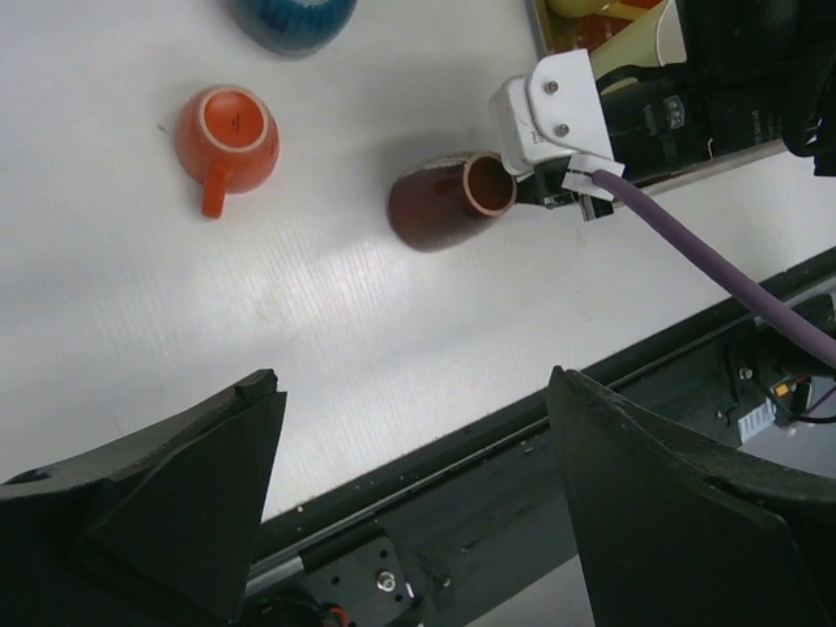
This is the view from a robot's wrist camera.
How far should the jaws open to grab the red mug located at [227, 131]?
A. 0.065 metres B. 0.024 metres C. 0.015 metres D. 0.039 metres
A. 0.065 metres
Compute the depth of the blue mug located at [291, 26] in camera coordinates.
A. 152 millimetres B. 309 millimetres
B. 309 millimetres
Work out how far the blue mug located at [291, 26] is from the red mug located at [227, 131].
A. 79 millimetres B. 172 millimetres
A. 79 millimetres
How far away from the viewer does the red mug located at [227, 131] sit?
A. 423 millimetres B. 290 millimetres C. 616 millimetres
B. 290 millimetres
